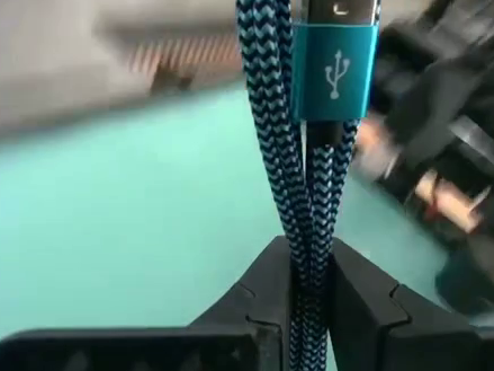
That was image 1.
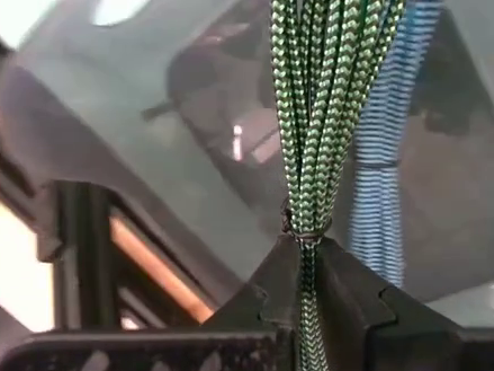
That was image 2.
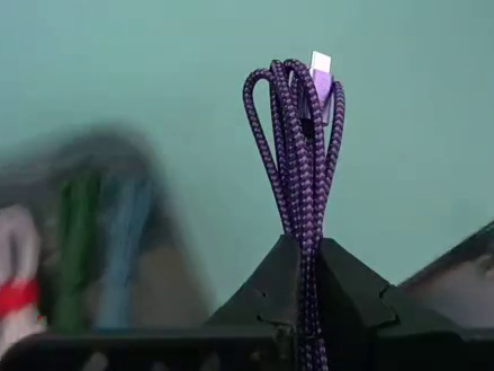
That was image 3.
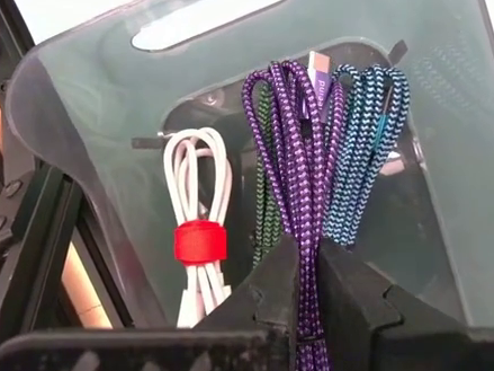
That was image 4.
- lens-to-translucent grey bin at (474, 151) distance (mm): 176
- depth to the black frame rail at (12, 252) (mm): 153
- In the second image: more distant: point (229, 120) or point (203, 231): point (203, 231)
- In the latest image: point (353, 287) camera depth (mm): 70
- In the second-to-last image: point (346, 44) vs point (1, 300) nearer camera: point (1, 300)
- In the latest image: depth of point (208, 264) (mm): 164
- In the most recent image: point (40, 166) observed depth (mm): 183
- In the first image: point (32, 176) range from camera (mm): 446
